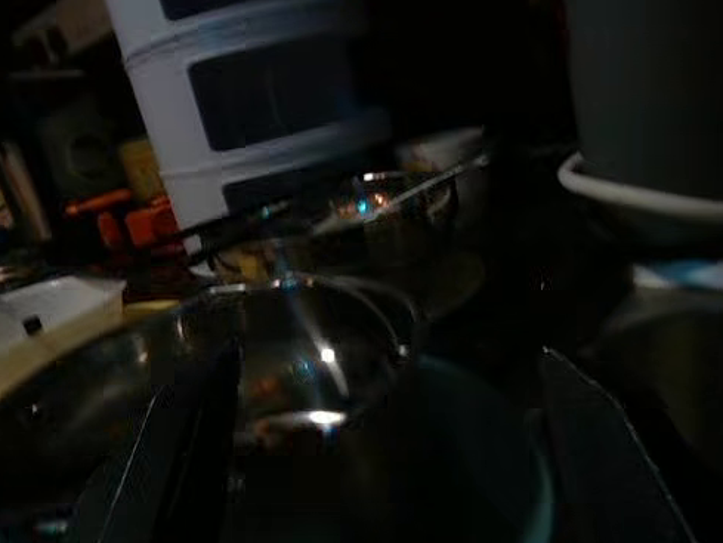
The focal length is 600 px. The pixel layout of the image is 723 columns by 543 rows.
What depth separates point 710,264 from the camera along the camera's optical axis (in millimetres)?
398

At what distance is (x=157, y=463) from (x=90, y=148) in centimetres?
86.2

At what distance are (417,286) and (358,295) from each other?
14.9 cm

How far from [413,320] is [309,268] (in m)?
0.164

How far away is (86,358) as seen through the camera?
21.3 cm

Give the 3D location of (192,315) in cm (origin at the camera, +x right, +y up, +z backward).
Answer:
(-6.6, -1.7, -23.1)

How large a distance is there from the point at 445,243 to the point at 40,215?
2.116 ft

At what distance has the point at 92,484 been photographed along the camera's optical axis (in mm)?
70

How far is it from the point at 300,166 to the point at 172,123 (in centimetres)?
11.8

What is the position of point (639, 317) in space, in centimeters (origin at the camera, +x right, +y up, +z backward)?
(17.4, -2.8, -37.5)

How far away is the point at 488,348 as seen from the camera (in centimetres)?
34.8

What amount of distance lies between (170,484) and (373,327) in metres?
0.138

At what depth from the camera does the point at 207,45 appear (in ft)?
1.549

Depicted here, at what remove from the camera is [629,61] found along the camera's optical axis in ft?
1.240

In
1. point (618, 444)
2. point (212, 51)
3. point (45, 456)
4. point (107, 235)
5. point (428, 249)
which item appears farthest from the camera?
point (107, 235)

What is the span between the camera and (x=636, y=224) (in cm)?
39.8

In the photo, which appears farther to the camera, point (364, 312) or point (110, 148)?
point (110, 148)

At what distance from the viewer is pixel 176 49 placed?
47.9 cm

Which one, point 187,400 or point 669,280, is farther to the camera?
point 669,280

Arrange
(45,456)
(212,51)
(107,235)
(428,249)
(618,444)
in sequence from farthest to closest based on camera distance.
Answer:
(107,235) → (212,51) → (428,249) → (45,456) → (618,444)

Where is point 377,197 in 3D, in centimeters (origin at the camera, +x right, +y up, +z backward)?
(1.2, 5.4, -43.0)

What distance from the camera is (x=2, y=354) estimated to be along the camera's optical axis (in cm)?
32.9

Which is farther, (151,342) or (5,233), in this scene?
(5,233)
